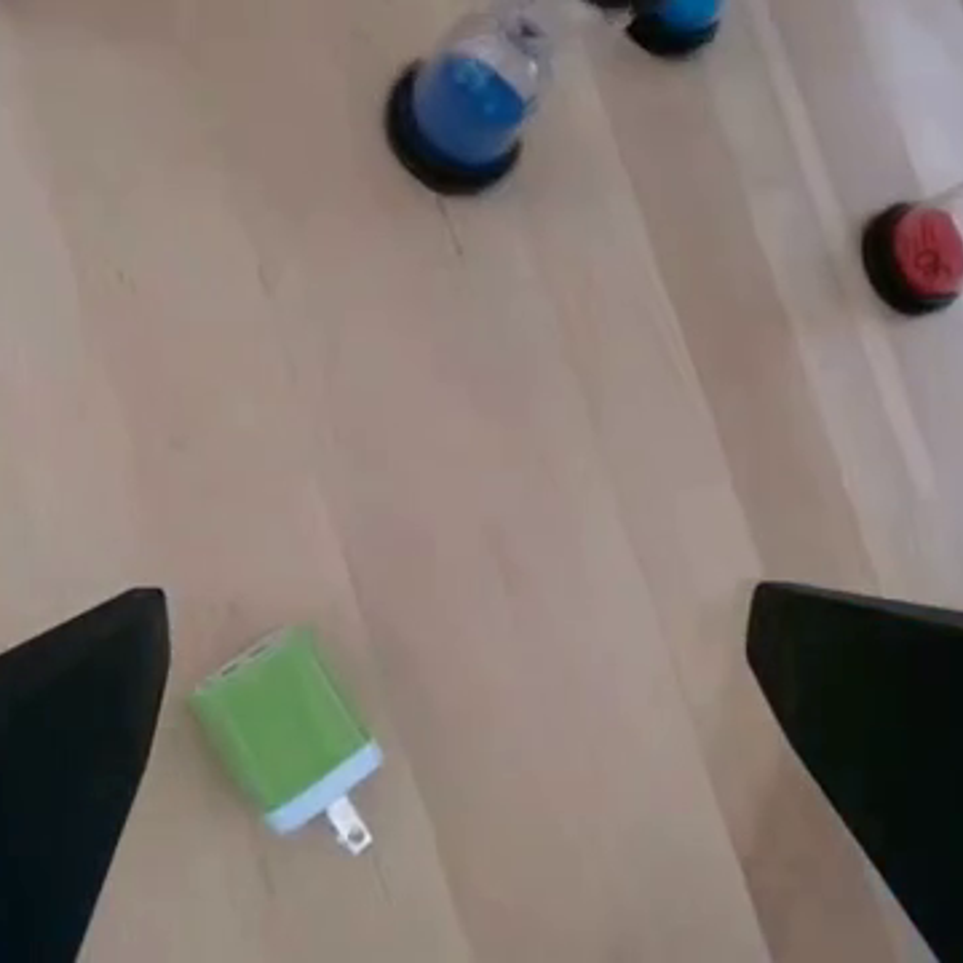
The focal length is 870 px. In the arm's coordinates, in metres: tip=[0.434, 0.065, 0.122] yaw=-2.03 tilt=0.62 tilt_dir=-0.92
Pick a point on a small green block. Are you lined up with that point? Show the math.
Small green block: at (279, 728)
Spot straight below the gripper: (298, 635)
Error right in the picture ≈ -0.005 m
Error up in the picture ≈ -0.021 m
Picture right, in the arm's axes = (cos(yaw), sin(yaw)) = (cos(-2.03), sin(-2.03)) = (-0.443, -0.896)
Picture up, in the arm's axes = (-sin(yaw), cos(yaw)) = (0.896, -0.443)
Move = error right × picture right + error up × picture up = -0.005 × (-0.443, -0.896) + (-0.021) × (0.896, -0.443) = (-0.017, 0.014) m
Target = tip + move = (0.434, 0.065) + (-0.017, 0.014) = (0.417, 0.079) m
Length of the move = √((-0.017)² + 0.014²) = 0.022 m
Lined up (within 0.02 m)? 0.022 ≥ 0.02, so no
